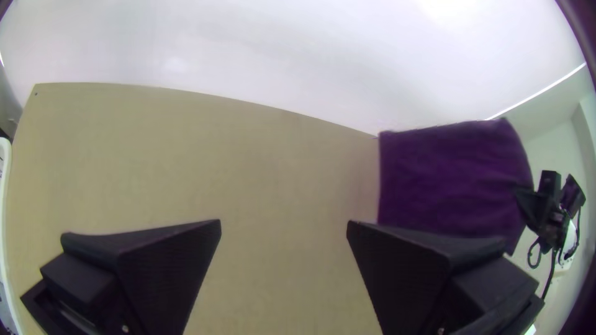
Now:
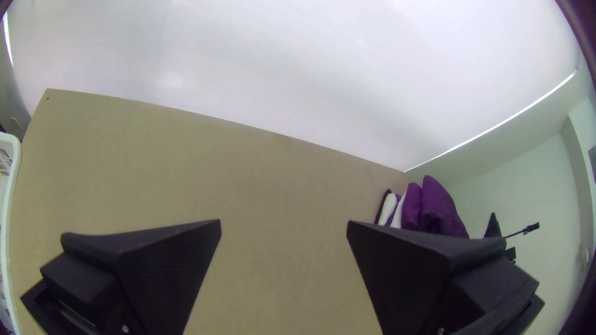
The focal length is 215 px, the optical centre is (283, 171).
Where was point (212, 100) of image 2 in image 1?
[211, 77]
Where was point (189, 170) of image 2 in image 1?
[186, 155]
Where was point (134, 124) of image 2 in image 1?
[124, 109]
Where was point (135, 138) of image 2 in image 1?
[126, 124]
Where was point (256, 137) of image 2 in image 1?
[260, 115]
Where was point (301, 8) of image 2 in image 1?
out of view
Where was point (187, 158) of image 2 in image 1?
[183, 142]
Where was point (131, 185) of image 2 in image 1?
[123, 177]
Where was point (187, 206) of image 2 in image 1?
[185, 197]
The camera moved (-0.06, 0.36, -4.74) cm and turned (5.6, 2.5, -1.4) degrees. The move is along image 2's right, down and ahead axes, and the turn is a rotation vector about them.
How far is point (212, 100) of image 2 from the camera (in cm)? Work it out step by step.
Same point in image 1: (211, 77)
Lens distortion: too large to triangulate
Depth by eye ~ 51.9 cm
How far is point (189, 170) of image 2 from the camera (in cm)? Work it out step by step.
Same point in image 1: (186, 155)
Lens distortion: too large to triangulate
Depth by eye ~ 35.6 cm
